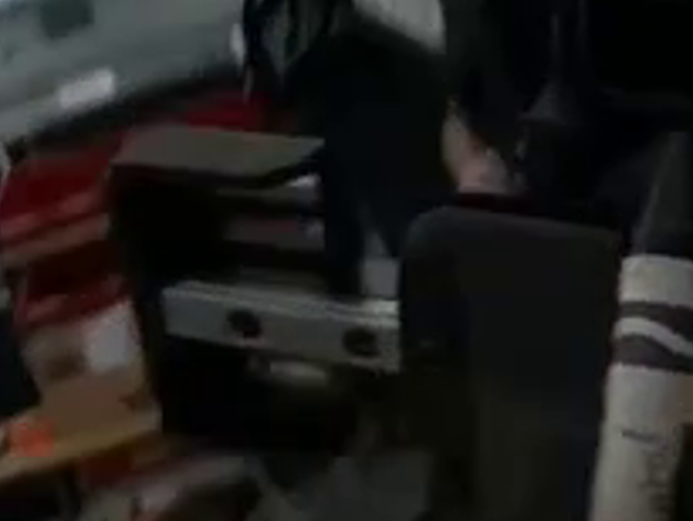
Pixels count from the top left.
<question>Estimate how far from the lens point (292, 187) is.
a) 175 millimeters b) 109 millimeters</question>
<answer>a</answer>
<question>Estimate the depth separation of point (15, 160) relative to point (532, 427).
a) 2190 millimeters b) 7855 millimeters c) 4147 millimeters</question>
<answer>c</answer>
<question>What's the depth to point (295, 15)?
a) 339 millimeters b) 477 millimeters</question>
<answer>b</answer>
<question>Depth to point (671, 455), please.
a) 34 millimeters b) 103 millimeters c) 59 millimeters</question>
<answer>b</answer>
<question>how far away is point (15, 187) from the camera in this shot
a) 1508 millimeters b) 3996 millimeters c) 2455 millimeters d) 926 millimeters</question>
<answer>b</answer>
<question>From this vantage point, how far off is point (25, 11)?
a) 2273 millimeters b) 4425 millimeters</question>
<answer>b</answer>
